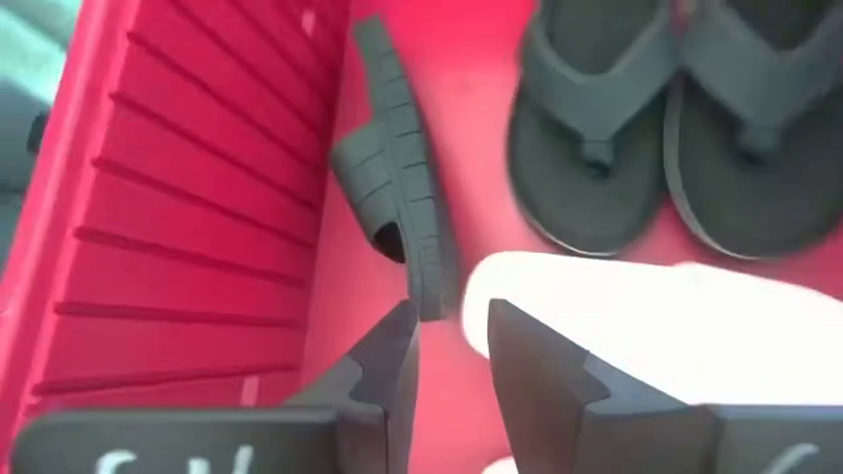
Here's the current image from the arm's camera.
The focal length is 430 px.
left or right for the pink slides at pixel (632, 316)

Right

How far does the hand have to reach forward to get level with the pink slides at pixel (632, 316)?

5.2 in

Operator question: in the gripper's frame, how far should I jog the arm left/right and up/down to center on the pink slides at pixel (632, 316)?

Right: 4.8 in; down: 3.1 in

